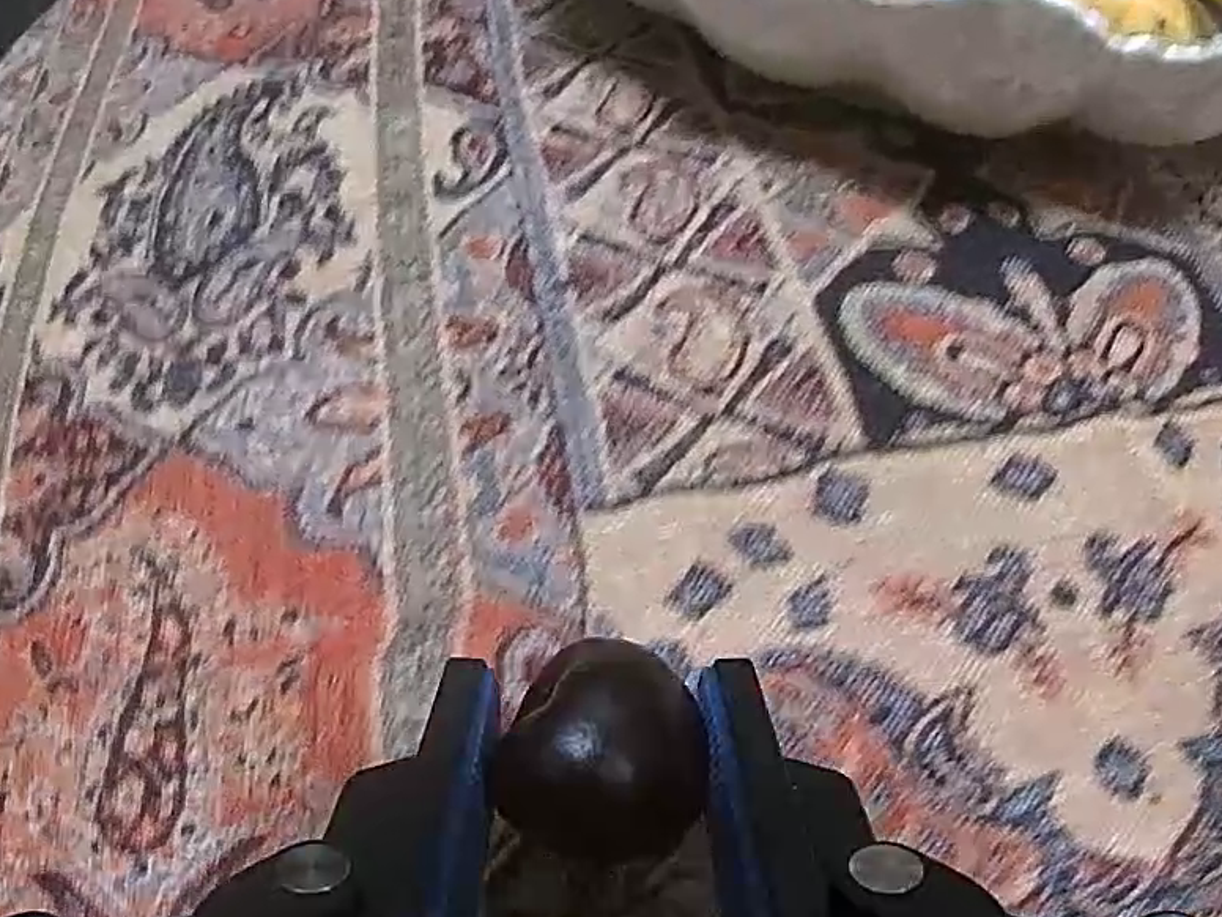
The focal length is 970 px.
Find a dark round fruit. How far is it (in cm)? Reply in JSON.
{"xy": [594, 768], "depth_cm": 10.5}
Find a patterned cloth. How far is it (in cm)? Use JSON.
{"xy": [358, 300], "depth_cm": 21.1}
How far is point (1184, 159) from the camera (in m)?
0.23
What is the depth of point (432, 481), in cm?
18.3
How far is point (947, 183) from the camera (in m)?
0.22
